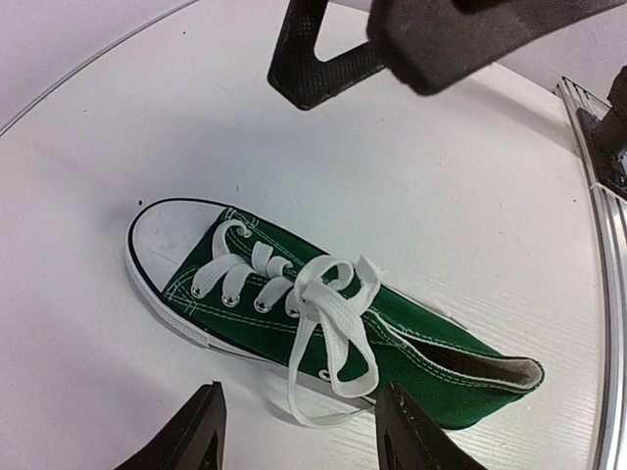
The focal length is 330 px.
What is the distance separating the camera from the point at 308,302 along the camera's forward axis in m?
0.134

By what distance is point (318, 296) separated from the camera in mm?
131

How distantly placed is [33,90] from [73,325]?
14.72 inches

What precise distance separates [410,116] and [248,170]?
0.198 metres

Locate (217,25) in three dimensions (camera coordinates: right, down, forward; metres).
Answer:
(-0.136, -0.316, 0.442)

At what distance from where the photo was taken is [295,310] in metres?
0.163

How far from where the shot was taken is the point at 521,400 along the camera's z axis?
0.622 feet

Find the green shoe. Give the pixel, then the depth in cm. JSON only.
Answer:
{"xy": [431, 339], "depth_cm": 16.0}

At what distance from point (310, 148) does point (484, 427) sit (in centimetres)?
27.2

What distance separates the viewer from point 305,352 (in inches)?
6.34

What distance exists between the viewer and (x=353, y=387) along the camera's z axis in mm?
130

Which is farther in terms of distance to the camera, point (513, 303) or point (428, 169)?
point (428, 169)

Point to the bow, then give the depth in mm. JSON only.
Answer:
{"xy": [328, 294], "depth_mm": 131}

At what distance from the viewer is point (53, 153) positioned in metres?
0.274

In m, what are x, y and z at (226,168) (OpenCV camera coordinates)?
(-0.067, -0.052, 0.279)

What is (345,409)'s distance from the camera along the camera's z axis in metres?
0.184

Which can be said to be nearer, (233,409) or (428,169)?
(233,409)

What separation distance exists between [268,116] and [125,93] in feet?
0.592

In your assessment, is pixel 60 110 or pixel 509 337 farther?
pixel 60 110
